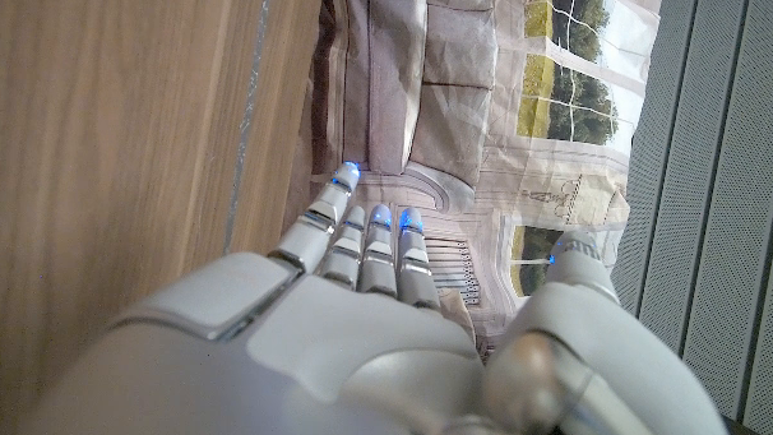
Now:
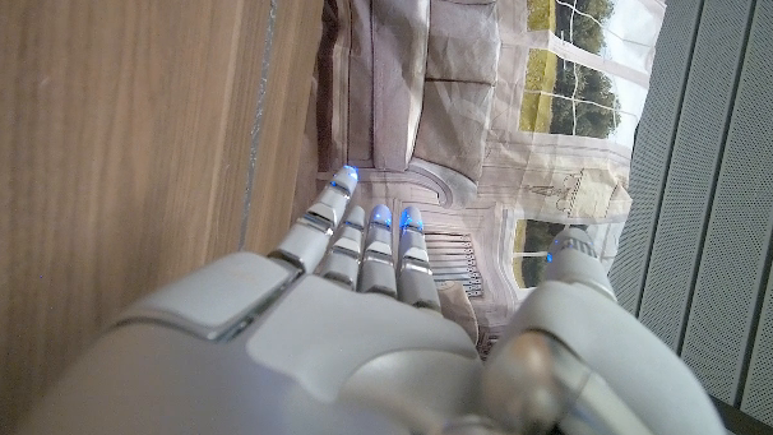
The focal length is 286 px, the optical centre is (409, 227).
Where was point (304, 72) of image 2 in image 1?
[299, 72]
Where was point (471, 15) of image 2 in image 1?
[468, 21]
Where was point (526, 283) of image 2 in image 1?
[524, 291]
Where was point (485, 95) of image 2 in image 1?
[482, 99]
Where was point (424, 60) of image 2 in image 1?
[421, 64]
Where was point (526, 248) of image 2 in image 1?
[524, 255]
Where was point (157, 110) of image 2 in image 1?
[129, 86]
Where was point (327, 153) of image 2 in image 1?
[321, 155]
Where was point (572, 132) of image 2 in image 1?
[569, 137]
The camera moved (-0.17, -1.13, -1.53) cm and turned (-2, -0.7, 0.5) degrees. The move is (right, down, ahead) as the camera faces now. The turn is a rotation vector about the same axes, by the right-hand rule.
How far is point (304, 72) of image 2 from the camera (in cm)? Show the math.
Same point in image 1: (299, 72)
Lens distortion: small, but non-square pixels can throw off triangulation
Depth by eye ≈ 50.5 cm
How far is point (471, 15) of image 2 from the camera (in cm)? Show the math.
Same point in image 1: (468, 21)
Lens distortion: small, but non-square pixels can throw off triangulation
Depth by eye ≈ 60.4 cm
